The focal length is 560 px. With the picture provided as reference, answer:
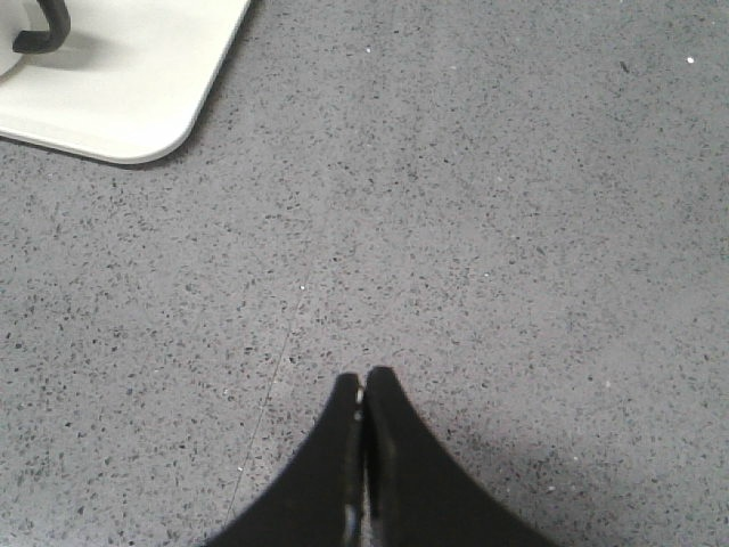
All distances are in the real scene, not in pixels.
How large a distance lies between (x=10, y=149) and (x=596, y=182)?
34.2cm

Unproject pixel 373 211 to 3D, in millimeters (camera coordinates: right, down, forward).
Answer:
(3, -29, 319)

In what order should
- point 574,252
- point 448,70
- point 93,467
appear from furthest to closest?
point 448,70, point 574,252, point 93,467

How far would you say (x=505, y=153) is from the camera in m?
0.346

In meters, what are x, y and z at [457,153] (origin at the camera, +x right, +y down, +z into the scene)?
(0.055, -0.067, 0.343)

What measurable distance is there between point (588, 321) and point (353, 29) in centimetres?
24.9

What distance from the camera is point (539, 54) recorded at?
15.42 inches

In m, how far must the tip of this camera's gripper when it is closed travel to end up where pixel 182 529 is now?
0.163

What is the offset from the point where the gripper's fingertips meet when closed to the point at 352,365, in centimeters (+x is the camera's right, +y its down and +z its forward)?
(-0.8, 1.9, 15.7)

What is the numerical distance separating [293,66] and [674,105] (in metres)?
0.256

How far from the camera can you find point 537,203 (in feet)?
1.083

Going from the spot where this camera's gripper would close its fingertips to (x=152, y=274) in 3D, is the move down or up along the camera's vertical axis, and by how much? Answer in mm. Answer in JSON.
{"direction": "up", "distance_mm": 25}

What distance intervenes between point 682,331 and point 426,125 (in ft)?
0.611

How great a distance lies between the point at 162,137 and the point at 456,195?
0.568 ft

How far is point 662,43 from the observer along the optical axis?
40.8cm

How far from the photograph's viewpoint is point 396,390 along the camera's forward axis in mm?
103

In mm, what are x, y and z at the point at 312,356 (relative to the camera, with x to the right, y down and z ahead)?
(-28, 47, 275)

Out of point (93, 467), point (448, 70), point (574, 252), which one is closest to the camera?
point (93, 467)

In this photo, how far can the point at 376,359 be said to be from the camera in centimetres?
27.7

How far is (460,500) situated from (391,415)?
1.00 inches

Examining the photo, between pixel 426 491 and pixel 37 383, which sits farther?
pixel 37 383

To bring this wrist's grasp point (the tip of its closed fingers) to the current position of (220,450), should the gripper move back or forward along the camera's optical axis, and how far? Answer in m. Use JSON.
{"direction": "forward", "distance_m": 0.134}

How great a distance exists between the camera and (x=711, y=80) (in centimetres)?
39.3

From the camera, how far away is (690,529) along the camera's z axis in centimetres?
25.1

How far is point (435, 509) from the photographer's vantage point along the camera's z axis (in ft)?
0.222

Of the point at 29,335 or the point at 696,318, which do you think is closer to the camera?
the point at 29,335
